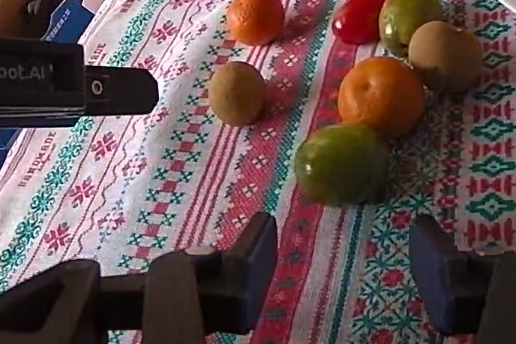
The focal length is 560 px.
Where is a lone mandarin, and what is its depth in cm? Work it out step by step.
Position in the image: (256, 16)
Opposite edges: (226, 9), (284, 26)
Span in the image = √((284 − 226)² + (26 − 9)²) = 60 px
Physical span ≈ 3.1 cm
Depth = focal length × physical span ÷ span in the image = 560 × 3.1 ÷ 60 = 28.9 cm
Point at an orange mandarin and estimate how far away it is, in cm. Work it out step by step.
Position in the image: (382, 95)
Opposite edges: (342, 79), (423, 113)
Span in the image = √((423 − 342)² + (113 − 79)²) = 88 px
Physical span ≈ 3.3 cm
Depth = focal length × physical span ÷ span in the image = 560 × 3.3 ÷ 88 = 21.0 cm
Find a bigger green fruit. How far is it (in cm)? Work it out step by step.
Position in the image: (341, 164)
Opposite edges: (292, 165), (389, 165)
Span in the image = 389 − 292 = 97 px
Physical span ≈ 3.4 cm
Depth = focal length × physical span ÷ span in the image = 560 × 3.4 ÷ 97 = 19.6 cm
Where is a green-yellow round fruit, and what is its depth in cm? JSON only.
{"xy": [410, 18], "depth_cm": 23.0}
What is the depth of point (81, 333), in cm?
6.9
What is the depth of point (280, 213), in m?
0.208
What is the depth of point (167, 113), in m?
0.267
